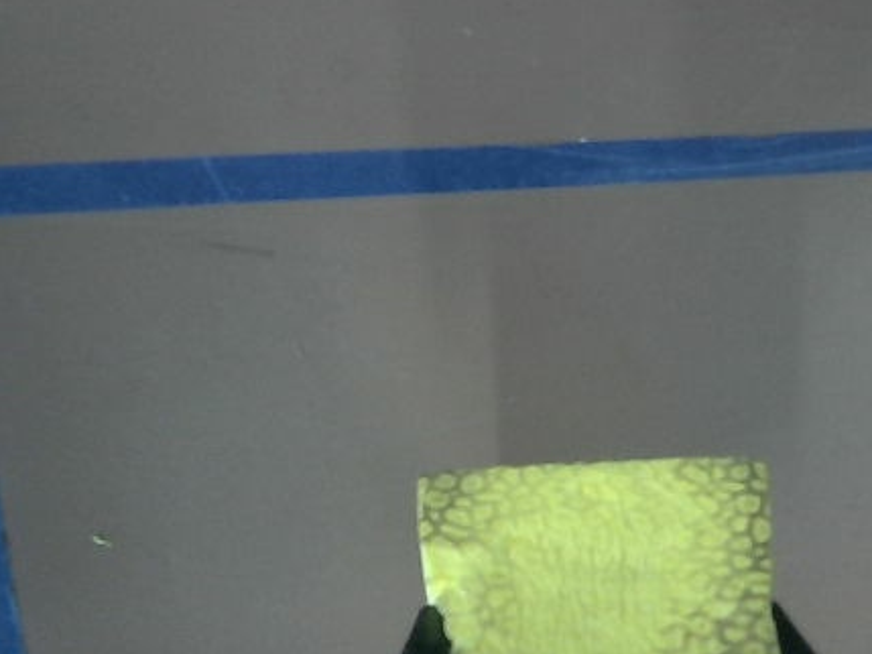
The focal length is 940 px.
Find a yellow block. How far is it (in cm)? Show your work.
Pixel: (600, 590)
Opposite edges: (453, 644), (774, 629)
Apparent size = sqrt((774 - 453)^2 + (644 - 629)^2) = 321 px
True size: about 4.6 cm
Distance from the camera = focal length * true size / apparent size = 940 * 4.6 / 321 = 13.5 cm
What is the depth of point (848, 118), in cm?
22.4
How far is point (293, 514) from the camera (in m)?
0.219
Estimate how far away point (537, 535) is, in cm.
14.7
